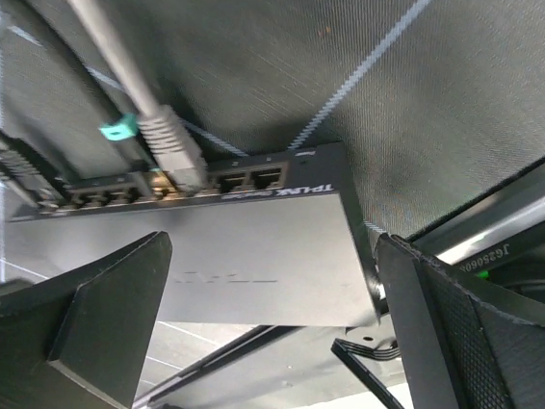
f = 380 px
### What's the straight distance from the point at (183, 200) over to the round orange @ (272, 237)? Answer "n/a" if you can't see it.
n/a

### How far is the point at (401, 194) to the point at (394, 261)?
30 mm

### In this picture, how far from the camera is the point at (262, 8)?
107 mm

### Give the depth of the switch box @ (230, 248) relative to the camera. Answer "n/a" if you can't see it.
155 mm

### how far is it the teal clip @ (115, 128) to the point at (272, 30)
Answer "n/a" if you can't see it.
63 mm

